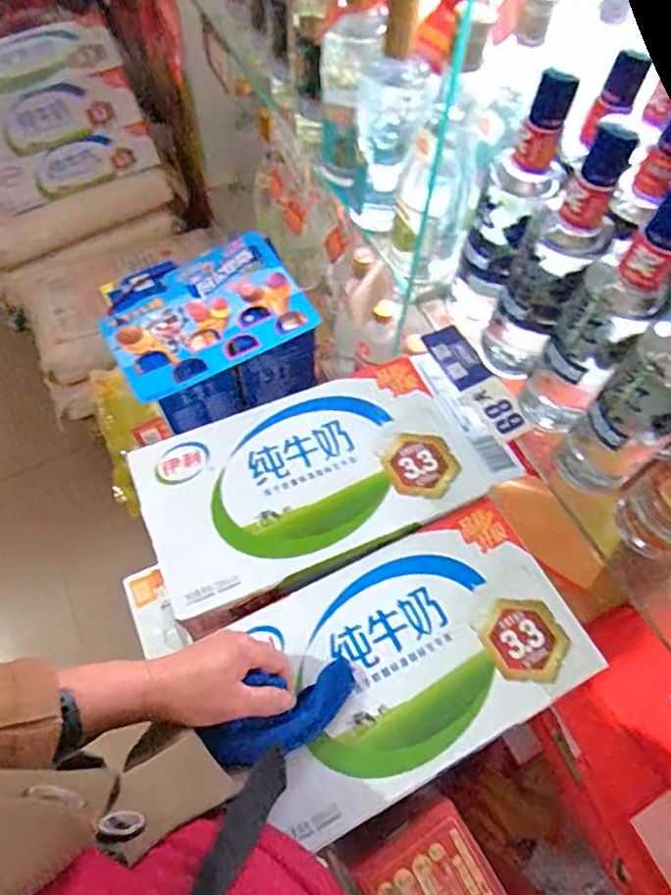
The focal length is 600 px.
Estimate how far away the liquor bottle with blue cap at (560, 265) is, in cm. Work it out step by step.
Endpoints: (633, 131), (491, 369)
True size: about 24.8 cm
Size in pixels = sqrt((633 - 491)^2 + (369 - 131)^2) = 277 px
Depth = focal length * true size / size in pixels = 600 * 24.8 / 277 = 53.7 cm
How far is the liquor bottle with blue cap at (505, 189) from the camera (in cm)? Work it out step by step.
Endpoints: (578, 78), (451, 315)
True size: about 25.3 cm
Size in pixels = sqrt((578 - 451)^2 + (315 - 78)^2) = 269 px
Depth = focal length * true size / size in pixels = 600 * 25.3 / 269 = 56.4 cm
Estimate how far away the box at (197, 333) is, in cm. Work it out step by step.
Endpoints: (118, 368), (308, 299)
True size: about 34.0 cm
Size in pixels = sqrt((308 - 118)^2 + (368 - 299)^2) = 202 px
Depth = focal length * true size / size in pixels = 600 * 34.0 / 202 = 101.0 cm
